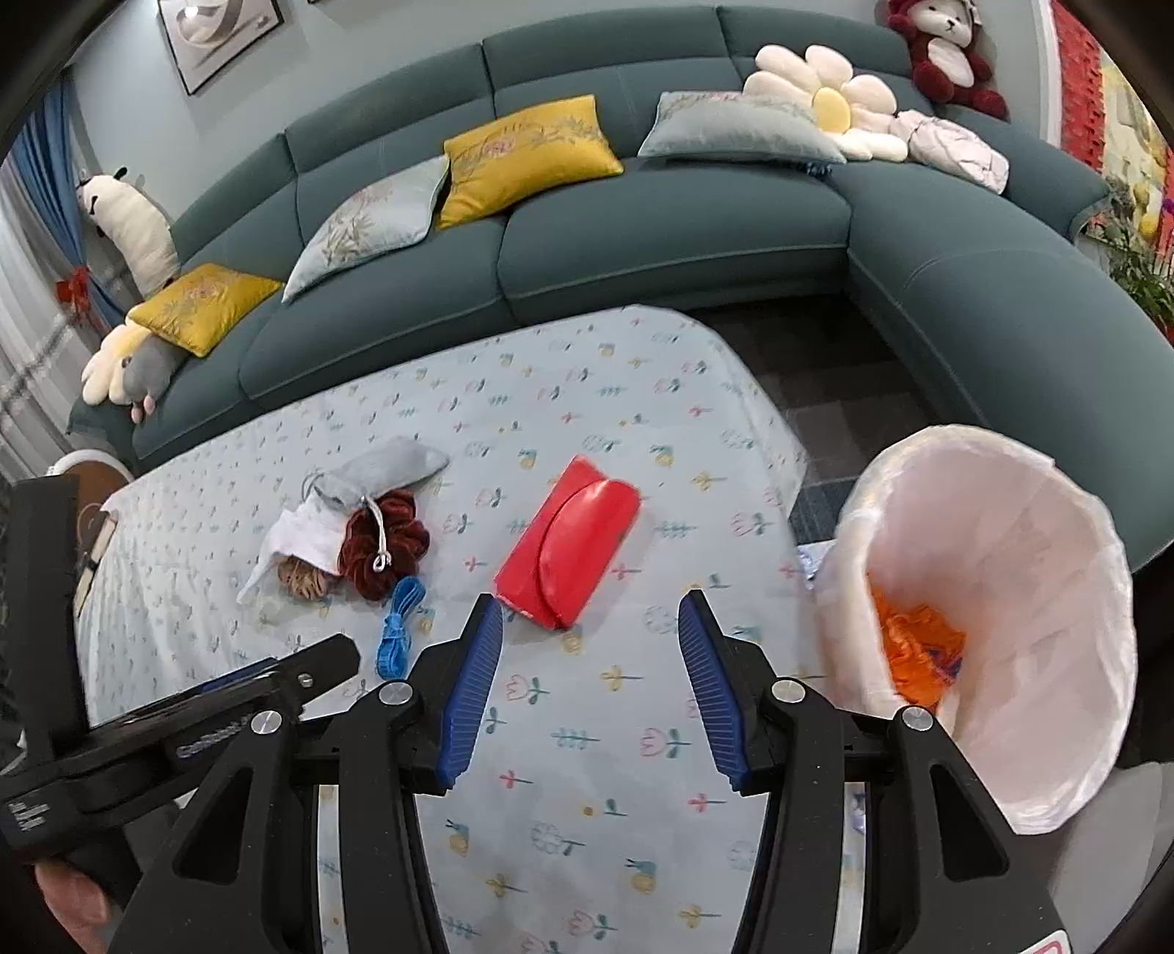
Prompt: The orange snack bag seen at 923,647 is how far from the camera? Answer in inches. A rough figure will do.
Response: 11 inches

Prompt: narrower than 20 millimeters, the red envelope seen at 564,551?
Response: Nope

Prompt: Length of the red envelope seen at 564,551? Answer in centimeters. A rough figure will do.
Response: 9 centimeters

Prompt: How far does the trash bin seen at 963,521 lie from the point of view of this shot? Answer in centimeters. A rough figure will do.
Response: 27 centimeters

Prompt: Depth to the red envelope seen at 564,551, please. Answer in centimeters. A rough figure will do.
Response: 24 centimeters

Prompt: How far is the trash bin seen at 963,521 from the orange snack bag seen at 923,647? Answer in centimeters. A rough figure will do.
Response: 11 centimeters

